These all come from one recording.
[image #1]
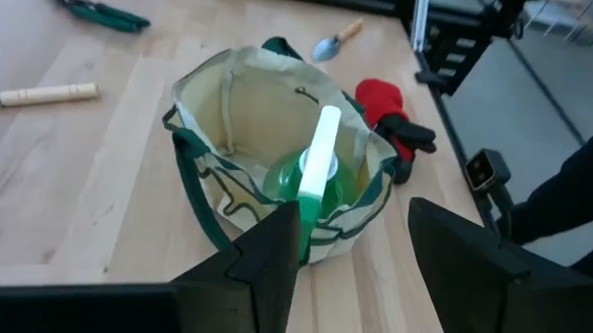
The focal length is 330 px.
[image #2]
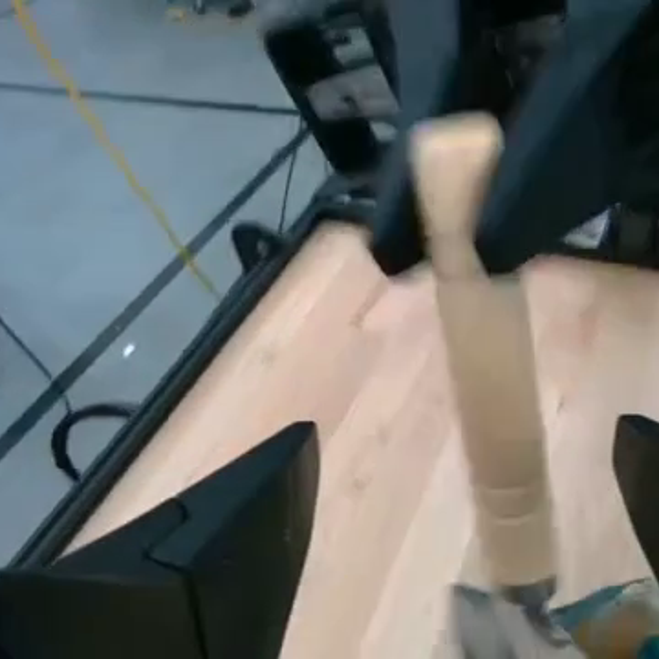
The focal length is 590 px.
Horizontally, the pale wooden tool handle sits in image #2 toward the right.
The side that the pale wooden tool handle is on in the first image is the left.
